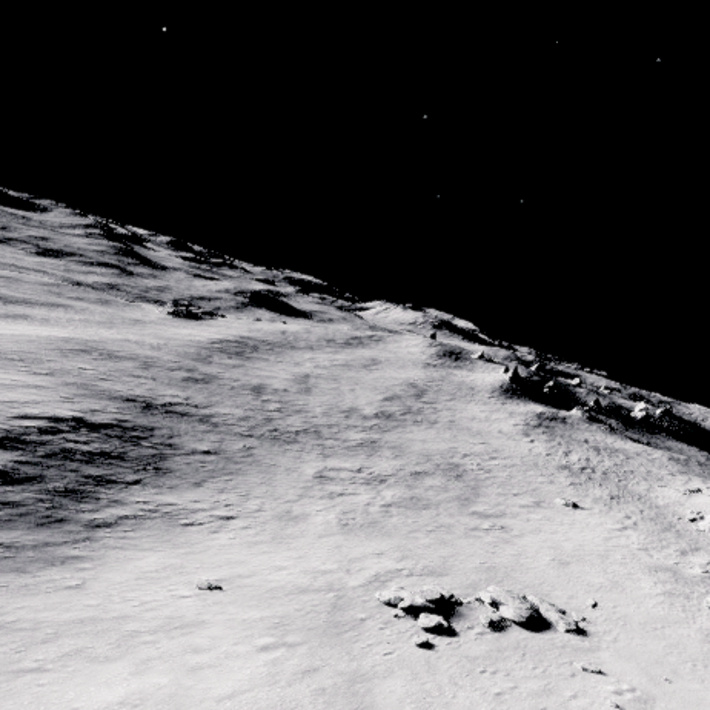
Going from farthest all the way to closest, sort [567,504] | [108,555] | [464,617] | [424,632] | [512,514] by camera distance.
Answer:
[567,504] > [512,514] > [108,555] > [464,617] > [424,632]

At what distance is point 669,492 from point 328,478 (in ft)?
108

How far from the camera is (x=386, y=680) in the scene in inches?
476

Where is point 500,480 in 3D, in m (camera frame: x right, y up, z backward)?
(13.41, -11.76, -44.08)

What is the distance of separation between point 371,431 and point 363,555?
31134mm

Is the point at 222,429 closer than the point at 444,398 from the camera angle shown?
Yes

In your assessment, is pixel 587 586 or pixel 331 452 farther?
pixel 331 452

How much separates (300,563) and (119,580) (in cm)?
697

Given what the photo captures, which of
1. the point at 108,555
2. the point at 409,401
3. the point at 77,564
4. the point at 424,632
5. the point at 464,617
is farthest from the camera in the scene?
the point at 409,401

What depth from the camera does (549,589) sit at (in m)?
19.9

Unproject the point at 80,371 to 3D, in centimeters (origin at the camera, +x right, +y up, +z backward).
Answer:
(-2429, -174, -4461)

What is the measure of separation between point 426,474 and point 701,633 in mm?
27366

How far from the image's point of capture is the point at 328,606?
16.5 m

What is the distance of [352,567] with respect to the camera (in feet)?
67.1

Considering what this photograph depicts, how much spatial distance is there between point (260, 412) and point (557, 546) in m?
31.2

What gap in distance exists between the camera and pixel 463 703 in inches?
444

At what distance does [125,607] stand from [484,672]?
10868 mm

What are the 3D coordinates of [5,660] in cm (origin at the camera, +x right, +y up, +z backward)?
(-835, -737, -1165)

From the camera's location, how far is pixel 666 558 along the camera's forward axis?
89.5 feet

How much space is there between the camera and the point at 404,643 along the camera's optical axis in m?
14.1

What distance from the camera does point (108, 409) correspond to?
36.3m

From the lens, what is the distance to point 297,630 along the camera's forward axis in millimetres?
14471
